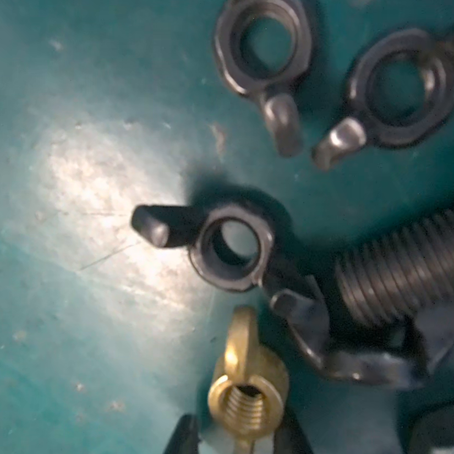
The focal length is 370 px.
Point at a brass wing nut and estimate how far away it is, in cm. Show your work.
Location: (250, 378)
Edge pixels: (211, 413), (274, 431)
Size in pixels = √((274 - 211)² + (431 - 413)²) = 66 px
Real size ≈ 1.5 cm
Depth = focal length · real size / size in pixels = 370 · 1.5 / 66 = 8.4 cm
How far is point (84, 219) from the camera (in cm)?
9.3
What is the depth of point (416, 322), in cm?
7.7
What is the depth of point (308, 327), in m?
0.081
